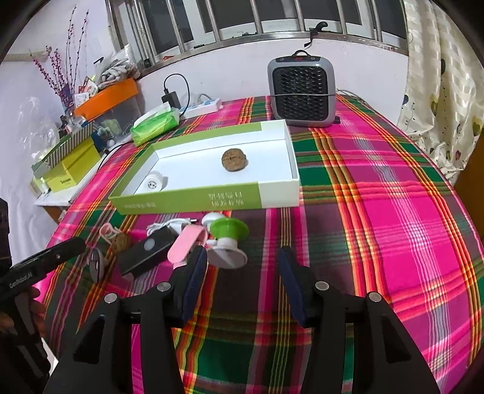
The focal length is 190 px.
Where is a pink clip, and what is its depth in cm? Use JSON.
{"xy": [192, 234], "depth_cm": 15.7}
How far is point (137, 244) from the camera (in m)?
0.161
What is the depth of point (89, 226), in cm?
23.8
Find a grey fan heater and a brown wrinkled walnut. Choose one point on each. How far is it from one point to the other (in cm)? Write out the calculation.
Grey fan heater: at (301, 81), depth ≈ 24.3 cm
Brown wrinkled walnut: at (234, 160), depth ≈ 22.8 cm
Offset in the image plane ≈ 17.9 cm
Depth offset = 24.3 - 22.8 = 1.5 cm
Straight-line distance = √(offset in the image plane² + depth offset²) = √(17.9² + 1.5²) = 18.0 cm
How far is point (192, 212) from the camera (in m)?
0.204
